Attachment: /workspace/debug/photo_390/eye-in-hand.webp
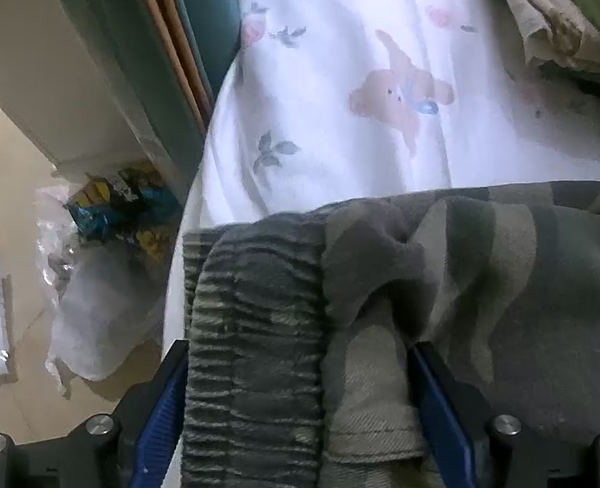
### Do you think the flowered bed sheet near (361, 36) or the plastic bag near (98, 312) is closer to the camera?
The flowered bed sheet

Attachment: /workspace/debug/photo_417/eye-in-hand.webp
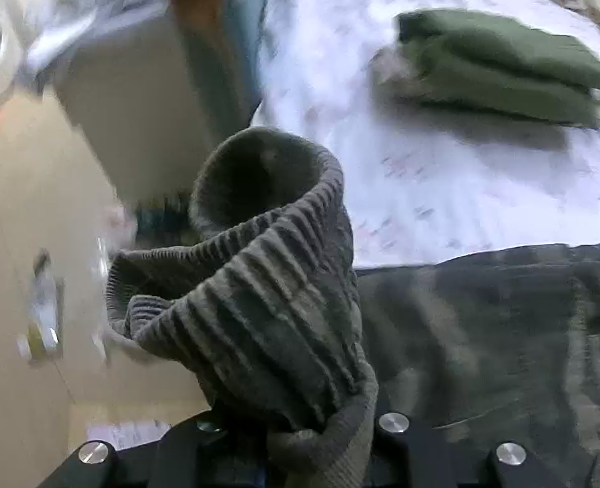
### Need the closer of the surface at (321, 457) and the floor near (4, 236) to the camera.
The surface at (321, 457)

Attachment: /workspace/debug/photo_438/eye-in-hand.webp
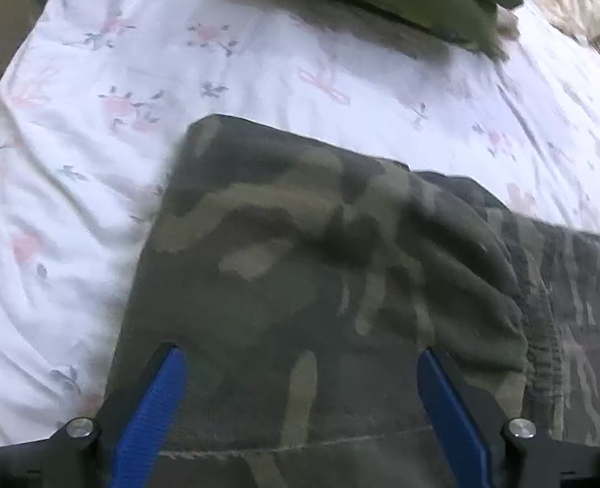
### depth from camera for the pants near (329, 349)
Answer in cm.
16 cm

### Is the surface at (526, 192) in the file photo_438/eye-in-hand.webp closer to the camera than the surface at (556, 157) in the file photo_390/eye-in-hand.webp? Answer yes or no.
No

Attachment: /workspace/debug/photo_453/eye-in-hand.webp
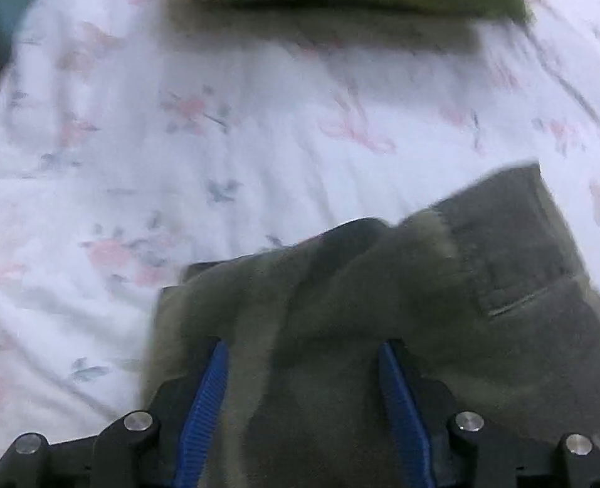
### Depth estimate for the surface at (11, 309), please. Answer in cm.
17 cm

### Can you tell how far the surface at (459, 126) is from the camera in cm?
25 cm

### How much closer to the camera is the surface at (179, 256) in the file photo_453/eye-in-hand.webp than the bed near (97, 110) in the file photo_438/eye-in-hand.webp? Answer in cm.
4 cm

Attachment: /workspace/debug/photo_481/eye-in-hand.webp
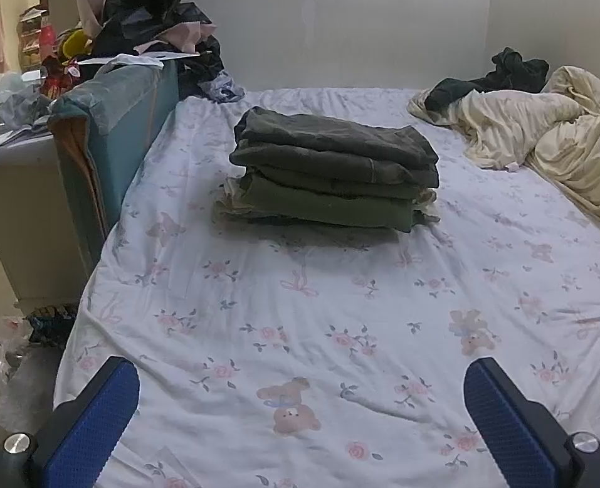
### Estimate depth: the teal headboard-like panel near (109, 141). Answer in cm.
51 cm

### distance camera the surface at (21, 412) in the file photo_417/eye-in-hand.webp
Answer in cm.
70 cm

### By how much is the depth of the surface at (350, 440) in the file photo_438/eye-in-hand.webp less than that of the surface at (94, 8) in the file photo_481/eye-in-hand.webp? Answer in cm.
78 cm

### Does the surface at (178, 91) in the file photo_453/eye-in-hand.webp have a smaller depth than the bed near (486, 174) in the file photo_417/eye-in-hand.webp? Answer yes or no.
Yes

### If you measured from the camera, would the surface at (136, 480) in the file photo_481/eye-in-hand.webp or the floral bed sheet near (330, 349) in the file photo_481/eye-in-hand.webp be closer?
The surface at (136, 480) in the file photo_481/eye-in-hand.webp

